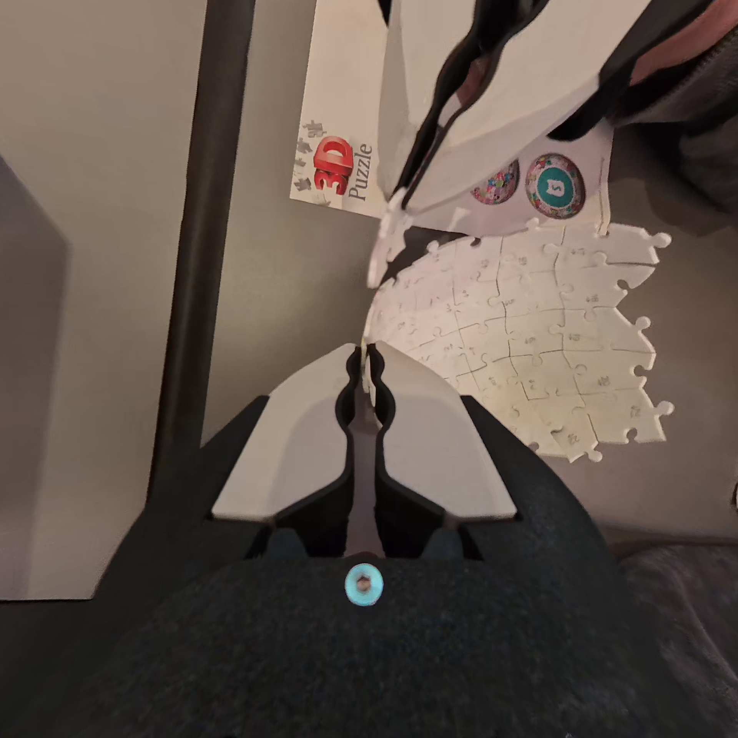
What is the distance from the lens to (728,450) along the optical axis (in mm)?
240

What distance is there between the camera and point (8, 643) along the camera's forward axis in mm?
158

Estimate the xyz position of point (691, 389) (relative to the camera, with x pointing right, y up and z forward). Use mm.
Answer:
(242, -16, 233)

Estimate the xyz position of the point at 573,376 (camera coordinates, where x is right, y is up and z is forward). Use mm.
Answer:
(102, -4, 155)

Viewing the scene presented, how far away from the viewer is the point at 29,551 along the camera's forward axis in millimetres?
159

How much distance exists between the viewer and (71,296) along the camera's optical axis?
161 mm

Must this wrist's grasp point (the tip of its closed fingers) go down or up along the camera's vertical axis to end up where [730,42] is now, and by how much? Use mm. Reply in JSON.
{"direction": "up", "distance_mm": 142}

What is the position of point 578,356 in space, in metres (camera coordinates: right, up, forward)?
(0.104, 0.006, 0.154)

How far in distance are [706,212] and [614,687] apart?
33.5cm

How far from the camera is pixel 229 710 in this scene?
0.124ft

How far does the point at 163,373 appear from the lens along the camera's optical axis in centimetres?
16.9

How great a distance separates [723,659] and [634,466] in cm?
10.5

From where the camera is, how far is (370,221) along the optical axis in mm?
188

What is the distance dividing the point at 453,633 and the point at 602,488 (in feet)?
0.786

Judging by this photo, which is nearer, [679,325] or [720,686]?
[720,686]

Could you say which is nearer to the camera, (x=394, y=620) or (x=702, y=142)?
(x=394, y=620)

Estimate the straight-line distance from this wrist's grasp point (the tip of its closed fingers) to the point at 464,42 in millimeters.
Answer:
102

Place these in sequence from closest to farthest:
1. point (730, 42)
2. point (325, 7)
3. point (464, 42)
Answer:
point (464, 42) < point (730, 42) < point (325, 7)

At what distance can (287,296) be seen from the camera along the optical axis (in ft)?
0.593

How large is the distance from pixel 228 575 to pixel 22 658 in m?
0.222

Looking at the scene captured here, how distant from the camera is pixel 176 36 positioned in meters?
0.168

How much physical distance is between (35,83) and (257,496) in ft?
0.793

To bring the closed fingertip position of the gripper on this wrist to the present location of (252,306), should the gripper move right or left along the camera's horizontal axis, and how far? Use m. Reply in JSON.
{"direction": "left", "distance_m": 0.065}

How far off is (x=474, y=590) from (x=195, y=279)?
187 millimetres

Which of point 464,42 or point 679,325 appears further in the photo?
point 679,325

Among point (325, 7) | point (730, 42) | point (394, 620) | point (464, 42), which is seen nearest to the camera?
point (394, 620)

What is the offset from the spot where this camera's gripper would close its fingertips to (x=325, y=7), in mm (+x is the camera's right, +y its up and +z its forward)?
(-24, 202, 38)
